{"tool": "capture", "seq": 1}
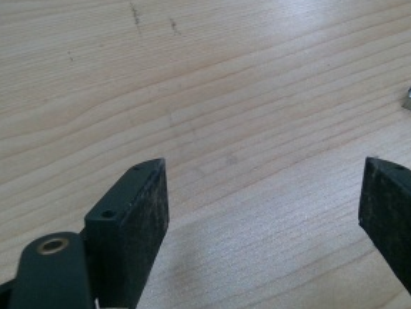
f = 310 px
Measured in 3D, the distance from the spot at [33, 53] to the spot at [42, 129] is 2 in.
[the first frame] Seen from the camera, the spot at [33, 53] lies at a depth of 8 in.
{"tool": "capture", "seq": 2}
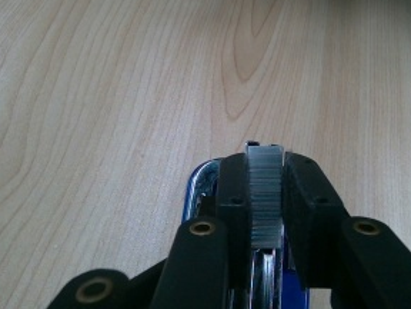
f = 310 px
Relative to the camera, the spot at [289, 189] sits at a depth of 4 in.
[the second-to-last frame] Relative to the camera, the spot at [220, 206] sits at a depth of 5 in.
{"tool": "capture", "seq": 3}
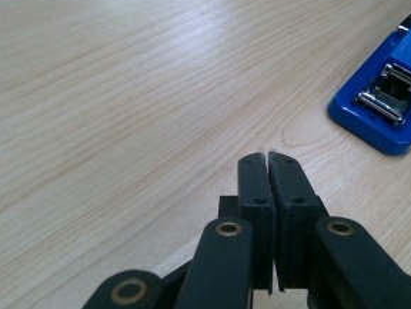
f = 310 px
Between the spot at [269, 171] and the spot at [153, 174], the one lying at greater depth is the spot at [153, 174].
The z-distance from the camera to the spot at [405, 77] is 6 in.
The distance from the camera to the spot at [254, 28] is 9 in.
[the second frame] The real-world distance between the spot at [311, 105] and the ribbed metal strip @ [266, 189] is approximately 4 in.
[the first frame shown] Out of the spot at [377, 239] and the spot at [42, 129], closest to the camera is the spot at [377, 239].
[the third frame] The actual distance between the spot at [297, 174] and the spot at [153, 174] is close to 3 in.
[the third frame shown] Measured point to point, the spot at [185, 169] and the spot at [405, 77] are 5 in apart.
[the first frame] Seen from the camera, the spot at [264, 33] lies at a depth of 7 in.
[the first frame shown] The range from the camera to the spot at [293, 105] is 6 in.
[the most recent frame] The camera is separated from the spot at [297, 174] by 3 in.
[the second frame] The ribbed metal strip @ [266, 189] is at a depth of 4 in.
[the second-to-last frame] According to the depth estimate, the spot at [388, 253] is 2 in from the camera.
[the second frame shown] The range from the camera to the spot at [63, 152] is 6 in.
